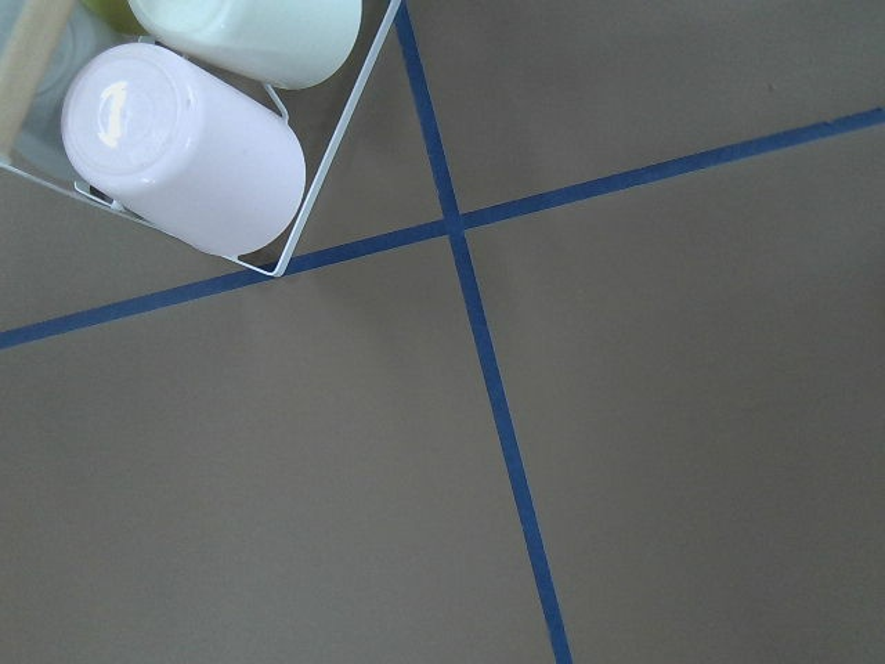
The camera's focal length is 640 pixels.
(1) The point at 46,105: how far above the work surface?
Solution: The point at 46,105 is 151 mm above the work surface.
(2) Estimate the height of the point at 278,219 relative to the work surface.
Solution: The point at 278,219 is 95 mm above the work surface.
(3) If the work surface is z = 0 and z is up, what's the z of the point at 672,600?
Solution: Relative to the work surface, the height of the point at 672,600 is 0 mm.
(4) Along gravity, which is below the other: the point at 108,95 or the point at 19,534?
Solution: The one that's lower is the point at 19,534.
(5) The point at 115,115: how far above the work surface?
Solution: The point at 115,115 is 160 mm above the work surface.
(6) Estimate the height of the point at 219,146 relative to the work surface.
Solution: The point at 219,146 is 147 mm above the work surface.
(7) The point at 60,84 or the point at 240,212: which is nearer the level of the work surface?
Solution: The one that's lower is the point at 240,212.
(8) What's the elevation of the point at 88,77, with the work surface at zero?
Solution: Measured up from the work surface, the point at 88,77 is at 158 mm.
